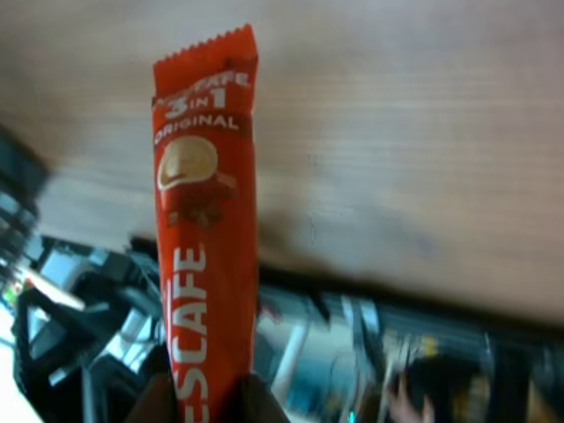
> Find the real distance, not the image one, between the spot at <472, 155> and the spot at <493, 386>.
About 8.4 in
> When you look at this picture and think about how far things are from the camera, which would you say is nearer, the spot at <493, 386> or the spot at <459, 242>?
The spot at <459, 242>
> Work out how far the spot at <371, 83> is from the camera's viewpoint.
About 8.4 in
